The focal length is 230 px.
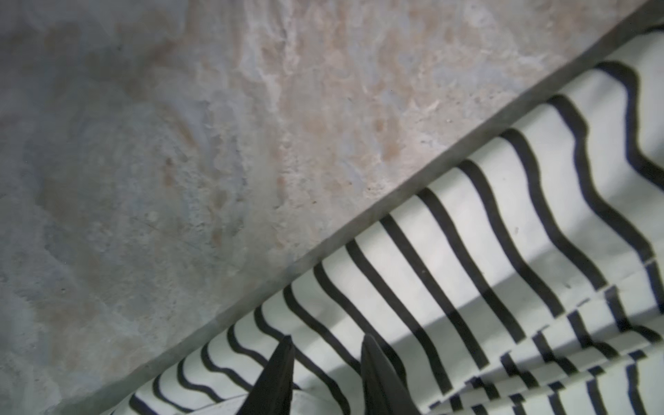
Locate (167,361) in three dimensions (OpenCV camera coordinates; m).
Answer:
(-0.090, 0.079, 0.130)

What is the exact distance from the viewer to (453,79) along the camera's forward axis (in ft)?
0.294

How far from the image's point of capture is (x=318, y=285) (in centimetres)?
11.4

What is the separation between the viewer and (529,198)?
0.095 meters

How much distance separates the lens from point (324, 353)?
12.4cm

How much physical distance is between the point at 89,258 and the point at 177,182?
0.063 meters

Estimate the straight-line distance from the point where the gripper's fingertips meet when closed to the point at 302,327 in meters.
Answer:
0.028

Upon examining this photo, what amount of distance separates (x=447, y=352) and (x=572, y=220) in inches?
3.02

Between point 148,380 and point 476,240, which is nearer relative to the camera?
point 476,240

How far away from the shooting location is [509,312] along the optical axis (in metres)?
0.107

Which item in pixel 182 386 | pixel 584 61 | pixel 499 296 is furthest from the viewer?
pixel 182 386

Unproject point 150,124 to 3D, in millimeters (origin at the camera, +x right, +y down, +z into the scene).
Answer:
(-75, -34, 98)

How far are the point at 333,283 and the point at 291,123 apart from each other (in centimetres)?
7.1

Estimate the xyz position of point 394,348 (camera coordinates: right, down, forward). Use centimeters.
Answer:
(3.4, 6.7, 12.0)

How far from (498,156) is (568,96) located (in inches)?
1.16

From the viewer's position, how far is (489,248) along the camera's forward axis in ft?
0.337

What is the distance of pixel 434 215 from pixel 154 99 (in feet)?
0.414

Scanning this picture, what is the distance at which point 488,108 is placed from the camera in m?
0.091

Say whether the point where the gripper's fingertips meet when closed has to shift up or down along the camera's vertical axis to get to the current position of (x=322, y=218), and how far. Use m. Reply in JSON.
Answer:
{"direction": "up", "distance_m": 0.047}

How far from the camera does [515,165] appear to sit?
9.2 centimetres

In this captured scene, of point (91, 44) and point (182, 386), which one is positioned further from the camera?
point (182, 386)

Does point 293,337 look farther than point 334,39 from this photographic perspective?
Yes

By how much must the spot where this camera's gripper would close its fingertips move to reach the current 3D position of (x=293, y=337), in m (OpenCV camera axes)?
(-0.018, 0.011, 0.025)

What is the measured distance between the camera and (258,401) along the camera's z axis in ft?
0.198

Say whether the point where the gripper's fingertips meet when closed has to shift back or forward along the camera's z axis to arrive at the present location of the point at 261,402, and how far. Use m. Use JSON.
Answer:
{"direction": "back", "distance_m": 0.035}

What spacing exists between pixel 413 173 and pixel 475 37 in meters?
0.051

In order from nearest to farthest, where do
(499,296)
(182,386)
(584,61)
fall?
(584,61) < (499,296) < (182,386)
